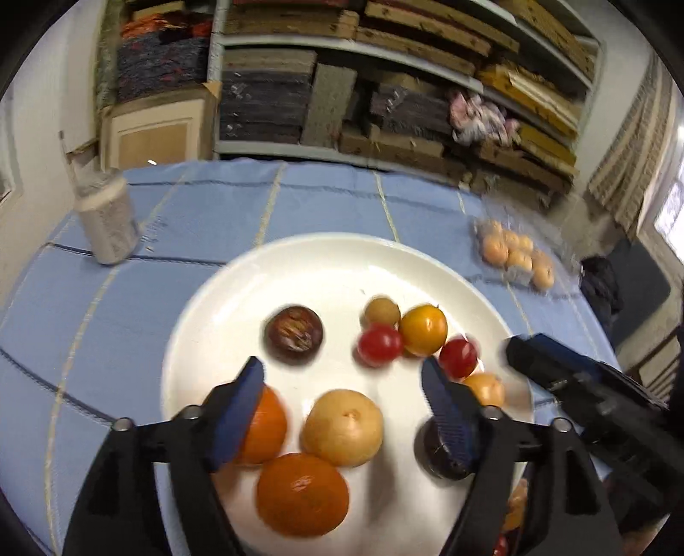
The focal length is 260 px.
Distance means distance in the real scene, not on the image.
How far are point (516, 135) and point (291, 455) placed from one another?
1.401 meters

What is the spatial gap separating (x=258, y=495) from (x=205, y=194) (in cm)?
34.8

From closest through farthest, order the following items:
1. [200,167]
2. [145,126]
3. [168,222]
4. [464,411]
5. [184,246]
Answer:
[464,411]
[184,246]
[168,222]
[200,167]
[145,126]

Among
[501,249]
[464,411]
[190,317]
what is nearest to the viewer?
[464,411]

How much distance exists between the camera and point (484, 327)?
8.12 inches

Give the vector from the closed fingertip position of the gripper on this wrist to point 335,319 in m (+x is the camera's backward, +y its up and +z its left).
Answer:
(-0.077, 0.012, 0.006)

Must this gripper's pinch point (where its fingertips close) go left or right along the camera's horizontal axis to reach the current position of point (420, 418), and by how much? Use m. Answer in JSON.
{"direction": "right", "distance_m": 0.054}

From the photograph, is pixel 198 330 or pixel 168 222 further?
pixel 168 222

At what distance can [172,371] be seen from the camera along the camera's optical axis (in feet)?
0.403

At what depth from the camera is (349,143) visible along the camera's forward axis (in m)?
1.033

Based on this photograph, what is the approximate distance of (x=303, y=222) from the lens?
0.299 metres

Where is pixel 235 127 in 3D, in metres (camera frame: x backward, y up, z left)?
(-0.930, 0.724, 0.480)

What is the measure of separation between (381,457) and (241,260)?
172mm

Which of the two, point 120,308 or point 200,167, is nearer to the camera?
point 120,308

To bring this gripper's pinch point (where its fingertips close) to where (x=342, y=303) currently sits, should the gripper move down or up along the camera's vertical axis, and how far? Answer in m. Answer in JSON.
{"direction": "up", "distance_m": 0.025}

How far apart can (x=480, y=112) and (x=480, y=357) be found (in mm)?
1177

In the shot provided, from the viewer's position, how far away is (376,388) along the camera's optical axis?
0.176 metres

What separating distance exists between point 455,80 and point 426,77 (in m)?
0.135

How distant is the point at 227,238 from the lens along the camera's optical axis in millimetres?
257

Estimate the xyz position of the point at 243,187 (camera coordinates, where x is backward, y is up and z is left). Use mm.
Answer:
(-329, 145, 140)

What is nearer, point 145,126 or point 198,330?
point 198,330

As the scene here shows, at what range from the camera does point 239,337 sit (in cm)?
17.2

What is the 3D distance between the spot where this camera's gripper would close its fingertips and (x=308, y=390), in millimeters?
53

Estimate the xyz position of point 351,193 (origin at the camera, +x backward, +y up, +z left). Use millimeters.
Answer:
(-366, 142, -11)

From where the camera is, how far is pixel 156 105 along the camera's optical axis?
2.256ft

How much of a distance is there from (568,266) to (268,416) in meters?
0.409

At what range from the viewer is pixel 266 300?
0.646ft
